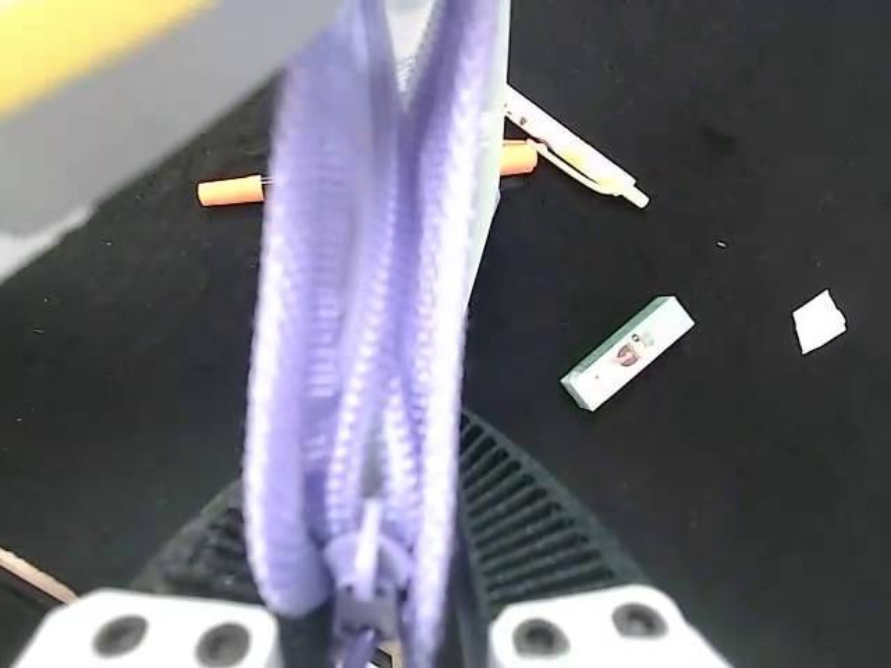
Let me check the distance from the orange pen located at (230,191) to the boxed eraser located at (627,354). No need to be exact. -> approximately 0.19 meters
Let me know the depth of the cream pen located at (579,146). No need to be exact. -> approximately 0.28 meters
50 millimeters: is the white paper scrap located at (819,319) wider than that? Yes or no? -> no
